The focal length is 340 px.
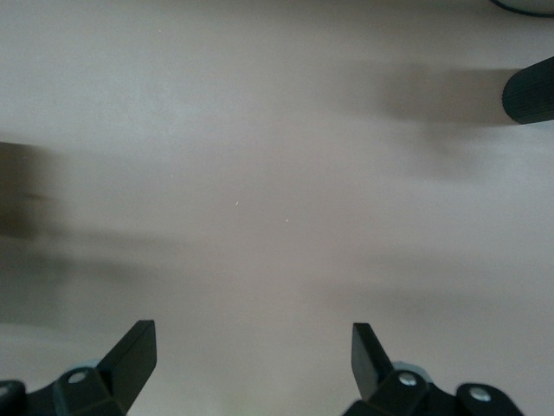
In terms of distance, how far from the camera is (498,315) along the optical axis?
0.643 metres

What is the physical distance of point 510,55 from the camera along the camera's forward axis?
0.576 meters

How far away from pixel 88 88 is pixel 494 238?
79.8cm

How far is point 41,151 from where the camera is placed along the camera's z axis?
62.1 centimetres

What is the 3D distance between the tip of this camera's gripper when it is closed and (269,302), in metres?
0.503

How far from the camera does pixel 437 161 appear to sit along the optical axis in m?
0.605

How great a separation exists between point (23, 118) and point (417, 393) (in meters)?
0.760

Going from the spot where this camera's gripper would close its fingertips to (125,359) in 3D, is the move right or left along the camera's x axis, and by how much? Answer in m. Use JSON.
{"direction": "left", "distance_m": 0.046}

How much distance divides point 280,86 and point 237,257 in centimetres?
32.5

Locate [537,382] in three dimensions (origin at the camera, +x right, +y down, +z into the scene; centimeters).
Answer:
(51.3, 34.3, 66.0)

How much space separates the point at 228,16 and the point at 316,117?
23.3cm

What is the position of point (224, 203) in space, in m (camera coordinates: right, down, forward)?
(-0.102, -0.011, 0.626)

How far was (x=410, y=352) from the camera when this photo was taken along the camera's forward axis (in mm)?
658

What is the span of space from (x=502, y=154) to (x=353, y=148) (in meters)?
0.270

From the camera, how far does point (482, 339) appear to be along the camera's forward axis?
2.134 feet

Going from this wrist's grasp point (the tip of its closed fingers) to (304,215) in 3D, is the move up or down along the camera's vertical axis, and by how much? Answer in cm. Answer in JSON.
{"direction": "up", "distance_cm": 4.9}

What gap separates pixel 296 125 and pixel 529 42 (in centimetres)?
42.3

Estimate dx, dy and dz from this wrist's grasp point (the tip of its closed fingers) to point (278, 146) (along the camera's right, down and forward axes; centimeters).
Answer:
(0.9, -17.5, 44.5)

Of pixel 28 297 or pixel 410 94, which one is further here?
pixel 28 297

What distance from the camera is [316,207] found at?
623mm

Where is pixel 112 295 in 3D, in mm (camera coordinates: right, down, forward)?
(-329, 169, 658)

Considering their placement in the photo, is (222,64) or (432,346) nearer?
(222,64)

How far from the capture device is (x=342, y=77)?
58.9cm

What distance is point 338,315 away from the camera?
652 millimetres
